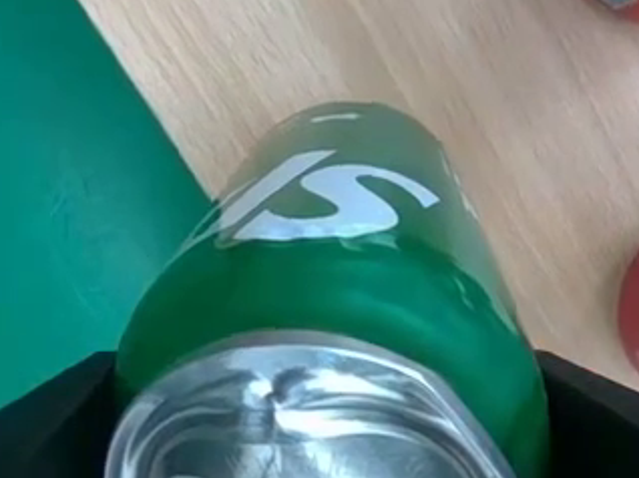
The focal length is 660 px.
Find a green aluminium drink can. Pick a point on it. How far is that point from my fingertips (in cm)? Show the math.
Where the fingertips would meet: at (333, 388), depth ≈ 10.9 cm
Green aluminium drink can: at (330, 442), depth ≈ 7.6 cm
Forward = object depth - fingertip depth = 7.6 - 10.9 = -3.3 cm
Right of the fingertips ≈ -0.4 cm
Down from the fingertips ≈ 0.1 cm
Total distance = sqrt(forward^2 + right^2 + down^2) = sqrt((-3.3)^2 + (-0.4)^2 + 0.1^2) = 3.3 cm
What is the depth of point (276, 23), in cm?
18.9
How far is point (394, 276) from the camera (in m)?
0.082
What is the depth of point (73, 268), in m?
0.245
